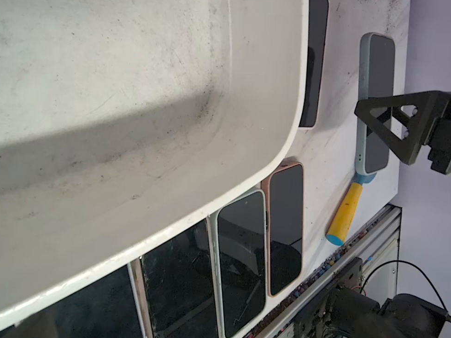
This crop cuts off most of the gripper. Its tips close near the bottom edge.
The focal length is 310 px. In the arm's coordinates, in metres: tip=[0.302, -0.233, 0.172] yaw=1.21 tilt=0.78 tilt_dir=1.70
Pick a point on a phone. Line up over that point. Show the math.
Phone: at (240, 220)
Where the gripper would land: (104, 247)
Error right in the image ≈ 0.174 m
Error up in the image ≈ -0.044 m (measured in the arm's xy plane; from this camera angle, the point appears above the landing spot)
Image right, in the arm's axes = (cos(yaw), sin(yaw)) = (cos(1.21), sin(1.21)) = (0.353, 0.936)
Image up, in the arm's axes = (-sin(yaw), cos(yaw)) = (-0.936, 0.353)
Move = error right × image right + error up × image up = 0.174 × (0.353, 0.936) + (-0.044) × (-0.936, 0.353) = (0.103, 0.147) m
Goal = tip + move = (0.302, -0.233) + (0.103, 0.147) = (0.405, -0.086) m
Distance to move = √(0.103² + 0.147²) = 0.179 m
Lined up to begin with (within 0.02 m)? 0.179 ≥ 0.02, so no
